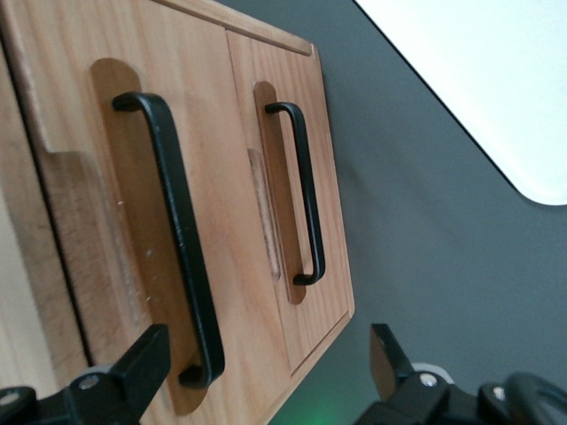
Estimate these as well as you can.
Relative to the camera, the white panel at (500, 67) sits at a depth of 310 mm.
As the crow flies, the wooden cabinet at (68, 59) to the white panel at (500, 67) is 340 mm.
